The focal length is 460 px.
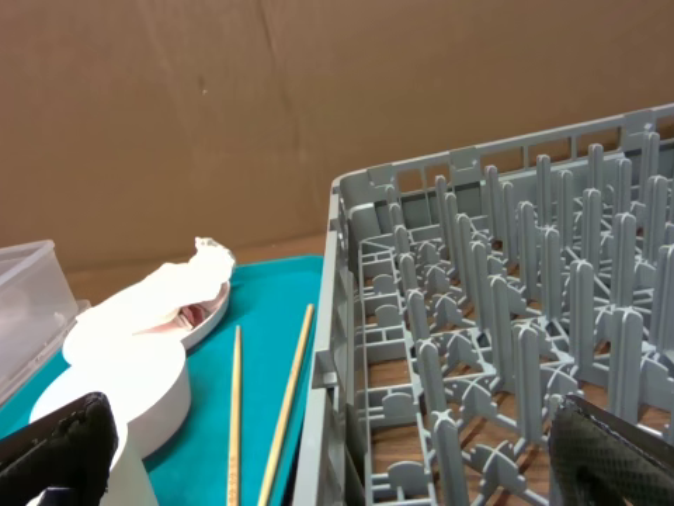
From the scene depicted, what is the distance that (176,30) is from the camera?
54.7 centimetres

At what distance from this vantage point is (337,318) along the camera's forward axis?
0.975 feet

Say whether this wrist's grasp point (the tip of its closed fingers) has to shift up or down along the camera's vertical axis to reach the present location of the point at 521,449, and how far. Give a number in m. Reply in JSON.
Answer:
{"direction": "down", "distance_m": 0.080}

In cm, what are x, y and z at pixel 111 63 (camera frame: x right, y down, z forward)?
(-29.1, -24.4, 57.8)

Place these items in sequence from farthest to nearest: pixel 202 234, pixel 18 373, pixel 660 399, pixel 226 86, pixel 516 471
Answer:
pixel 202 234, pixel 226 86, pixel 18 373, pixel 660 399, pixel 516 471

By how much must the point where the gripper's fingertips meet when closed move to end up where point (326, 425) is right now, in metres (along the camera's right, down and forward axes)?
(-0.003, 0.044, 0.112)

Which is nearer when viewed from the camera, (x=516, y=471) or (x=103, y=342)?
(x=516, y=471)

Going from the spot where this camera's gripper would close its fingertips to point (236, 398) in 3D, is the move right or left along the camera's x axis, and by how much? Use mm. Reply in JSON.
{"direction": "left", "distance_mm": 80}

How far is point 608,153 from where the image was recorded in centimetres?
50.9

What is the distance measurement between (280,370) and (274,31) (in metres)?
0.391

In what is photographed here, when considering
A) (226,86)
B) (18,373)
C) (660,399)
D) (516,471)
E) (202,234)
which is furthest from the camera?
(202,234)

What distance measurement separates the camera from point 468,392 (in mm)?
292

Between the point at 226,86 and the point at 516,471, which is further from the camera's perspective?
the point at 226,86

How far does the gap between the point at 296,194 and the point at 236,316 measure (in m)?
0.212

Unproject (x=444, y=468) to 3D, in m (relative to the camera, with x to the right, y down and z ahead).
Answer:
(0.049, 0.098, 0.208)

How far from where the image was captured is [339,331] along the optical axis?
0.296 m

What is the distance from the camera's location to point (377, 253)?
0.521 meters

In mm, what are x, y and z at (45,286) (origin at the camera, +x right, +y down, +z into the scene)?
(-344, 39, 529)

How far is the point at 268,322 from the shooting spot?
1.549 feet

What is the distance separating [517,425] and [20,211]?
77.7cm

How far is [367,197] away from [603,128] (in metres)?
0.269

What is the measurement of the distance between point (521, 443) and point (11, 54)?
2.410 feet

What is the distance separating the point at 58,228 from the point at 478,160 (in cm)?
64.6

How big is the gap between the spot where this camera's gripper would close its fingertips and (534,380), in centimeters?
19.4

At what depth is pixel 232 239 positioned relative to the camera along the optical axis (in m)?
0.685

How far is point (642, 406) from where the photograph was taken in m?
0.283

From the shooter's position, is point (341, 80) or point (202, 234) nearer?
point (341, 80)
